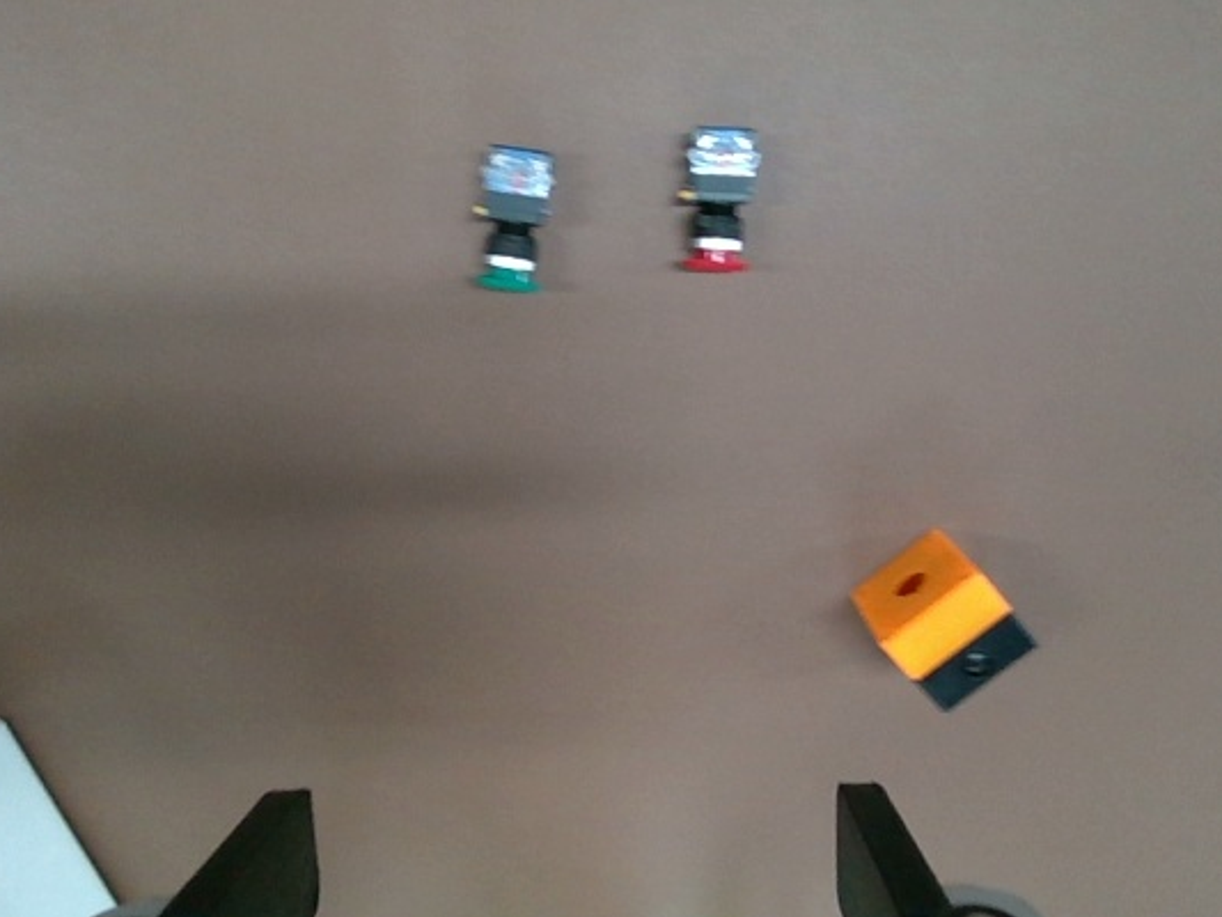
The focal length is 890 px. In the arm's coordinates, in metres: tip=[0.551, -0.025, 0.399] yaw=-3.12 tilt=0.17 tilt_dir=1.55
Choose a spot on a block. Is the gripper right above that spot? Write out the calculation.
Block: at (938, 620)
Spot straight below the gripper: (615, 388)
Error right in the picture ≈ 0.188 m
Error up in the picture ≈ -0.127 m
Picture right, in the arm's axes = (cos(yaw), sin(yaw)) = (cos(-3.12), sin(-3.12)) = (-1.000, -0.022)
Picture up, in the arm's axes = (-sin(yaw), cos(yaw)) = (0.022, -1.000)
Move = error right × picture right + error up × picture up = 0.188 × (-1.000, -0.022) + (-0.127) × (0.022, -1.000) = (-0.191, 0.123) m
New position = tip + move = (0.551, -0.025) + (-0.191, 0.123) = (0.360, 0.098) m
Length of the move = √((-0.191)² + 0.123²) = 0.227 m
Lined up (within 0.02 m)? 0.227 ≥ 0.02, so no
